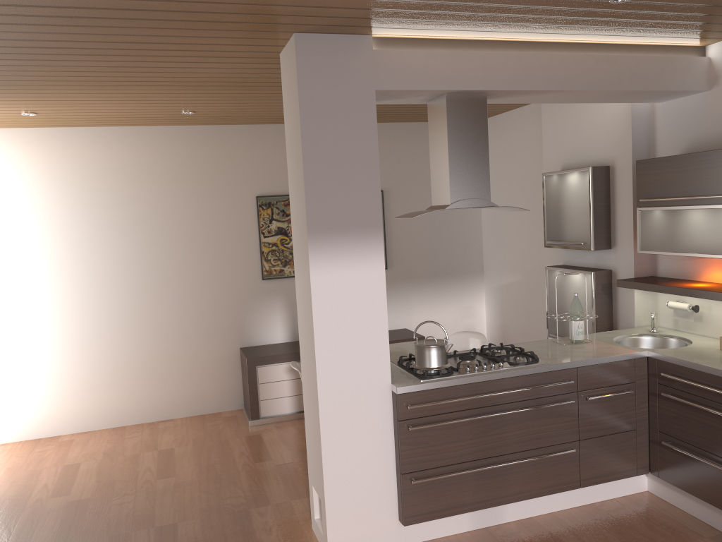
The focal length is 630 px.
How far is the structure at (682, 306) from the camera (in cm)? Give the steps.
Endpoints: (666, 304), (699, 309)
True span ≈ 21.8 cm
Span in pixels = √((699 − 666)² + (309 − 304)²) = 33 px
Depth = focal length × true span ÷ span in pixels = 630 × 21.8 ÷ 33 = 416.2 cm
